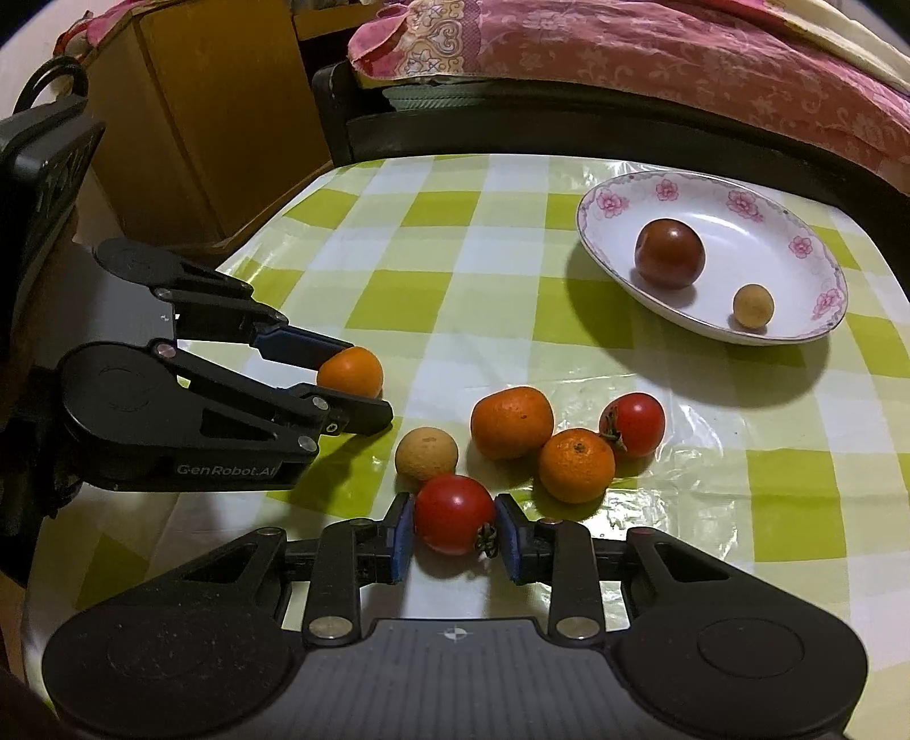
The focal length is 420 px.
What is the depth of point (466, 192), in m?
0.323
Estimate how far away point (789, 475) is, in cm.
14.9
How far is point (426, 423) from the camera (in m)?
0.198
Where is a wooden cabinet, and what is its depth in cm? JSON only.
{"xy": [217, 114], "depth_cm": 53.2}
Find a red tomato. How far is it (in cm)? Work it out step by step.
Pixel: (453, 512)
Endpoints: (431, 548), (472, 478)
Span in pixels = sqrt((472 - 431)^2 + (548 - 478)^2) = 81 px
Actual span: about 2.8 cm
Distance from the camera = focal length * actual span / span in pixels = 420 * 2.8 / 81 = 14.5 cm
